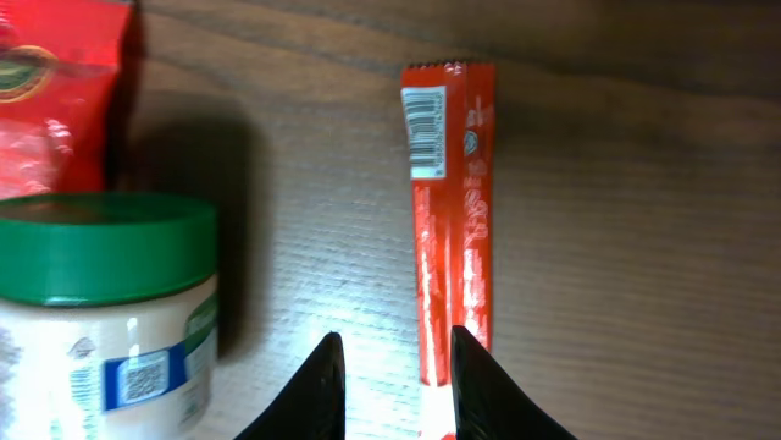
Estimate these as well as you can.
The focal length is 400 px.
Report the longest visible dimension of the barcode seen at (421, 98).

3.2 centimetres

